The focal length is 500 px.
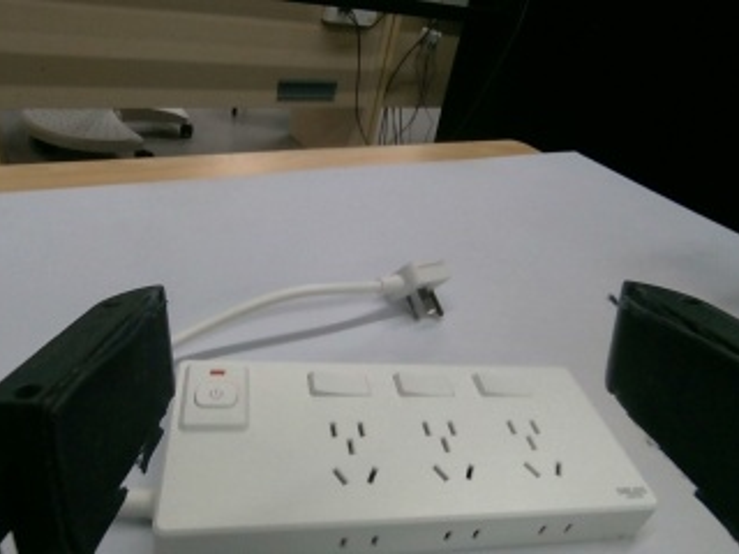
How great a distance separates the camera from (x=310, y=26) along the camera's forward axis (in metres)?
1.515

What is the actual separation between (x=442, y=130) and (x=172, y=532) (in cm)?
176.4

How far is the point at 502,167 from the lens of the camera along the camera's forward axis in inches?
24.93

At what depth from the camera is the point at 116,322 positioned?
0.253 feet

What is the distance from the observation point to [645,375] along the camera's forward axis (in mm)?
87

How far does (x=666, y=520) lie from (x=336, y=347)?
18.8 centimetres

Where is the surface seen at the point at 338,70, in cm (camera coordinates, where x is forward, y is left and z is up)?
(164.9, 10.5, 68.2)

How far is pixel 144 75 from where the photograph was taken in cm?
134.7

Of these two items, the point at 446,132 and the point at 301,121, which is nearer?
the point at 446,132

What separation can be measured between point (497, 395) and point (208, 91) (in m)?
1.462

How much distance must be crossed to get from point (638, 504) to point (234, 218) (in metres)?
0.323

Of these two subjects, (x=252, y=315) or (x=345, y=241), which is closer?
(x=252, y=315)

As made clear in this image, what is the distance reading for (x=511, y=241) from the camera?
469 millimetres

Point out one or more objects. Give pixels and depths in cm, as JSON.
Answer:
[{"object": "strip", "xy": [400, 455], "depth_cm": 22.0}, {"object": "red-marked switch", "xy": [215, 400], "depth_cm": 21.6}]

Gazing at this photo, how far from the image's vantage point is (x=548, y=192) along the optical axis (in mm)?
593

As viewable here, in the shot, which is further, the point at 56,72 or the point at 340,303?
the point at 56,72

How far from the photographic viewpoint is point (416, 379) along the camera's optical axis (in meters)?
0.257

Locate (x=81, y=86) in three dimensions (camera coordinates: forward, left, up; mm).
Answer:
(1275, 763, 506)
